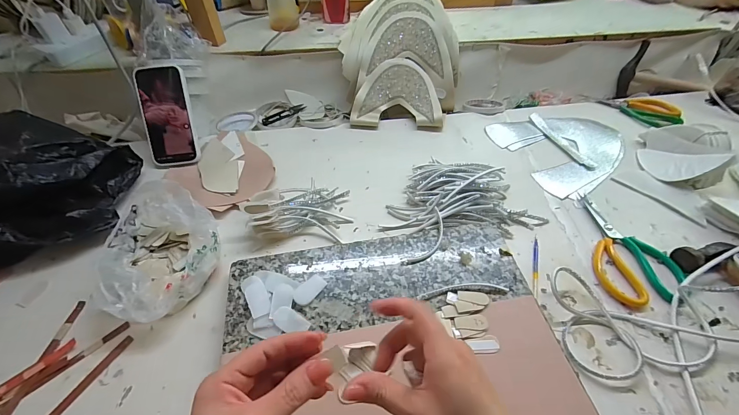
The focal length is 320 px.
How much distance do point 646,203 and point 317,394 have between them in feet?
1.953

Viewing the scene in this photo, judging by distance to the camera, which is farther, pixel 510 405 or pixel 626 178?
pixel 626 178

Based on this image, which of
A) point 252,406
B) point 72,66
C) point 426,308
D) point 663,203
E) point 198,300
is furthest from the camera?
point 72,66

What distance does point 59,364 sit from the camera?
378mm

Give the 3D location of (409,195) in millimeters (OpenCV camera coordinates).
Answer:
(66, -20, 529)

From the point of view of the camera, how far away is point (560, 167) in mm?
590

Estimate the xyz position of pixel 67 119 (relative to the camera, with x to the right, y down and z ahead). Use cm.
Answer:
(-61.4, -17.9, 65.8)

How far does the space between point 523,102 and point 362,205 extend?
0.487m

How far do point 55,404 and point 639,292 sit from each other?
28.09 inches

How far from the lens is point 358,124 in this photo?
0.661m

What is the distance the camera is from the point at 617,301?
0.424m

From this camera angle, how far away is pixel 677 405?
0.352 m

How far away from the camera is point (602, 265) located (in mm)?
450

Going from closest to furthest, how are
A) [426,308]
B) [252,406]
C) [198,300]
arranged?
[252,406] → [426,308] → [198,300]

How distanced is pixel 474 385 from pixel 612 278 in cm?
35.2

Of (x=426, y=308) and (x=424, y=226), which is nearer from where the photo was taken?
(x=426, y=308)

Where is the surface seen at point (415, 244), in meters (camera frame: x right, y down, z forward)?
(0.065, 0.053, 0.455)

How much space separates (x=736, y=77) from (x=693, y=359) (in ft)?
2.263

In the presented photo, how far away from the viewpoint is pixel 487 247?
452mm

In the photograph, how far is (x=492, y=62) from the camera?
2.396ft

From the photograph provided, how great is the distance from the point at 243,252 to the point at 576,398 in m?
0.451

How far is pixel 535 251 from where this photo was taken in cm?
47.5

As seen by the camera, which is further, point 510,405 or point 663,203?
point 663,203
